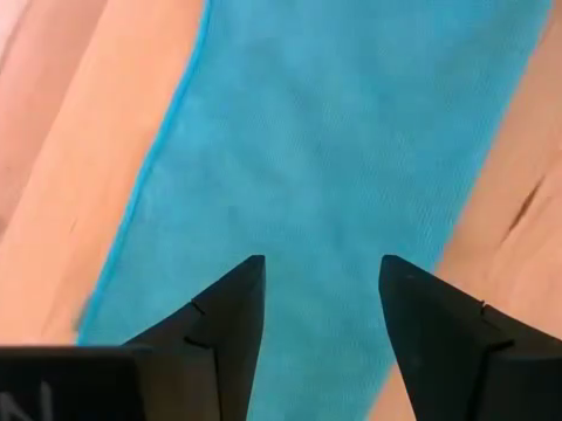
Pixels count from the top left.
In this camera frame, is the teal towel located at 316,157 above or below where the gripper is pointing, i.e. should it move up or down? Up
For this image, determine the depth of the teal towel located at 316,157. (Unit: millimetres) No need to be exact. 183 mm
